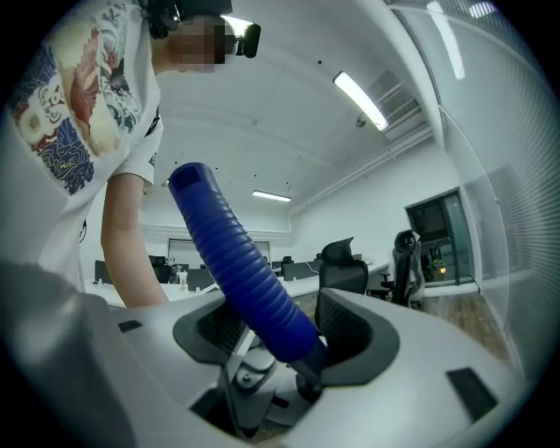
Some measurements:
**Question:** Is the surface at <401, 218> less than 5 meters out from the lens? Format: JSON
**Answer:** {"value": true}

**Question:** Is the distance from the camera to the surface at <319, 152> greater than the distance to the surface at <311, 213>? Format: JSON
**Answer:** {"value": false}

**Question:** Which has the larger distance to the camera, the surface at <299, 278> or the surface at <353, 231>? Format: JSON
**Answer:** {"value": "surface at <353, 231>"}

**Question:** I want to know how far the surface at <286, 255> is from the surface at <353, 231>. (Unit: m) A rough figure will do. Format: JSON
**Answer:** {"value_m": 2.9}

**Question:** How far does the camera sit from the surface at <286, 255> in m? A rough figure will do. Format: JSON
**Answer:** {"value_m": 5.3}

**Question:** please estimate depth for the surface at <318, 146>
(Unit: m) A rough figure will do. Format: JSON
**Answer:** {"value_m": 2.9}

